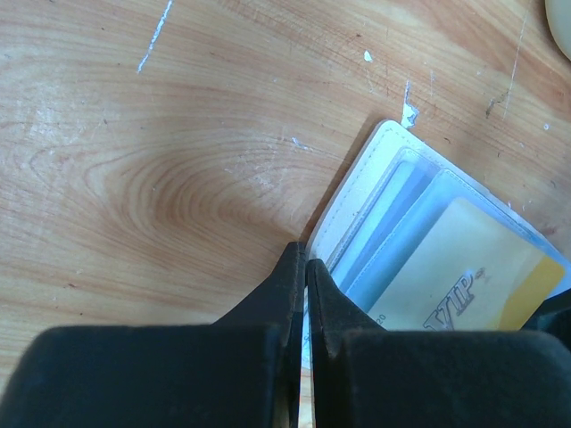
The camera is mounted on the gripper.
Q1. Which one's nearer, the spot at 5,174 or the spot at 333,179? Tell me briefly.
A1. Should be the spot at 5,174.

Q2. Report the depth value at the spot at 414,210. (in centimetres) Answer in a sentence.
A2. The camera is 15.3 centimetres from the spot at 414,210.

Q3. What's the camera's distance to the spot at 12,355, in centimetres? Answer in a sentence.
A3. Its depth is about 12.8 centimetres.

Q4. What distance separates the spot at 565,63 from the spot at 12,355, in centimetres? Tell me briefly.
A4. Approximately 24.8 centimetres.

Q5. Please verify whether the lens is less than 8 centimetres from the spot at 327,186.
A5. no

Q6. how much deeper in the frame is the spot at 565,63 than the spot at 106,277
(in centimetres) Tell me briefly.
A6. By about 3.7 centimetres.

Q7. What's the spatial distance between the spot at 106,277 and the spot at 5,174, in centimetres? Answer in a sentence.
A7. It's about 4.2 centimetres.

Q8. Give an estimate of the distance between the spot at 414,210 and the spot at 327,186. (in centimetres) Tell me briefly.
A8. Straight line: 3.7 centimetres.

